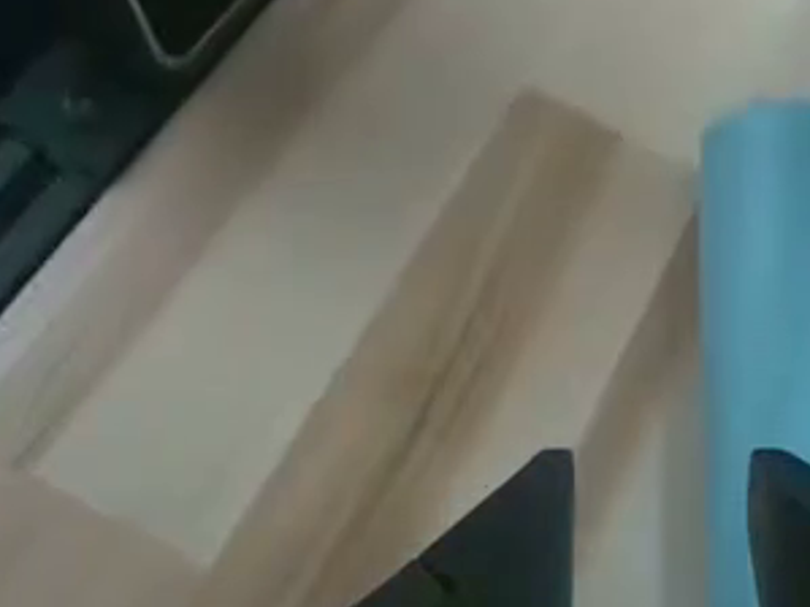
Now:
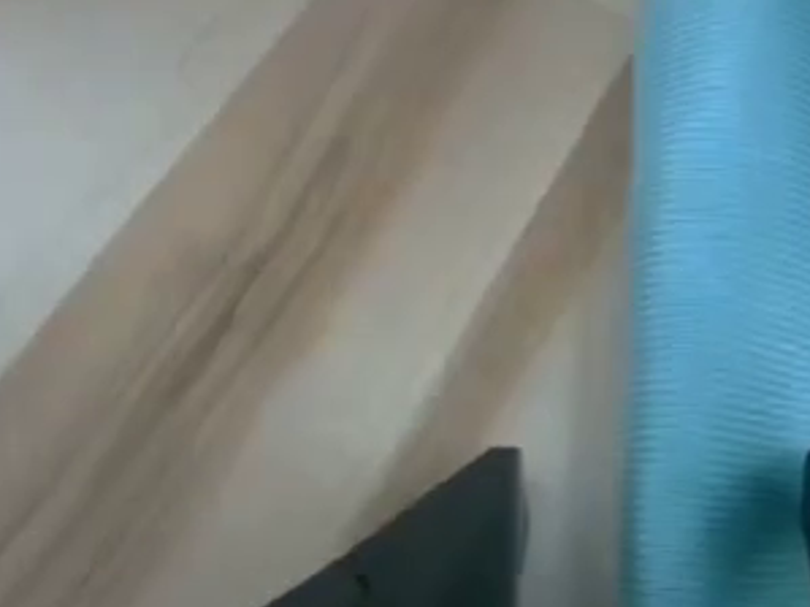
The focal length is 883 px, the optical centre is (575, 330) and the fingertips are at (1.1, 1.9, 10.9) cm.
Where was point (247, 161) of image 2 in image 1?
[429, 299]
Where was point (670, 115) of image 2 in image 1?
[726, 244]
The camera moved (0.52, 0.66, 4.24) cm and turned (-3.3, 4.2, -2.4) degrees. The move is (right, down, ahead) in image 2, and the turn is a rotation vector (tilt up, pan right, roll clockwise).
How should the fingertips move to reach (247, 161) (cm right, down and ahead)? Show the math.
Match in image 1: (429, 299)
Lens distortion: small
Without the rotation = (429, 299) rotated by (3.3, -4.2, 2.4) degrees = (363, 239)
Parallax in x = 363 - 247 = 116 px
Pixels from centre = 363 - 575 = -212 px
Depth = (focal length * move right - pixels from centre * move ahead) / parallax = (883 * 0.52 - (-212) * 4.24) / 116 = (459.16 - (-898.88)) / 116 = 1358.04 / 116 = 11.7 cm
Right of the camera = (x - centre x) * depth / focal length = (247 - 575) * 11.7 / 883 = -4.3 cm
Down from the camera = (y - centre y) * depth / focal length = (161 - 330) * 11.7 / 883 = -2.2 cm
From the fingertips = (right, down, depth) - fingertips = (-4.3, -2.2, 11.7) - (1.1, 1.9, 10.9) = (-5.4, -4.1, 0.8) cm
Is that point where the fingertips would close? no
